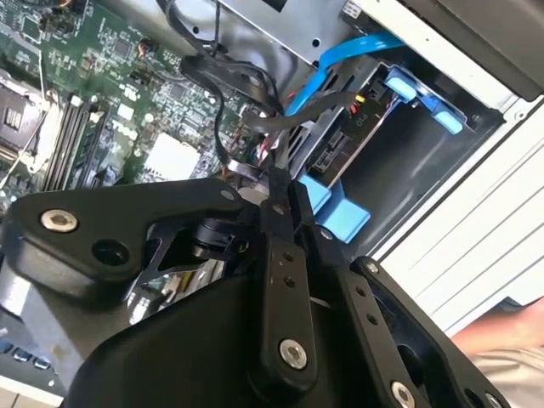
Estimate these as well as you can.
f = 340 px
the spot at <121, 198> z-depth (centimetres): 8.5
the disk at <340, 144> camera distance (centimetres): 19.7
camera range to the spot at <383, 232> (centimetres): 21.9
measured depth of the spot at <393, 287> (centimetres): 11.1
